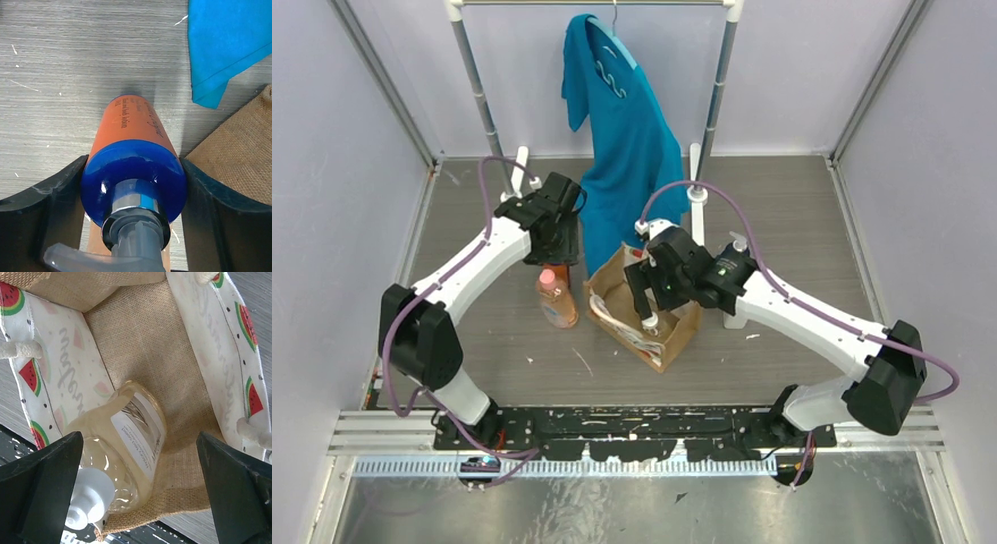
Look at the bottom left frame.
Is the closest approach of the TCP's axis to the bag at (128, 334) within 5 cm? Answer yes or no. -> yes
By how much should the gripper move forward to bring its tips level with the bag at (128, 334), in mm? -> Around 174 mm to go.
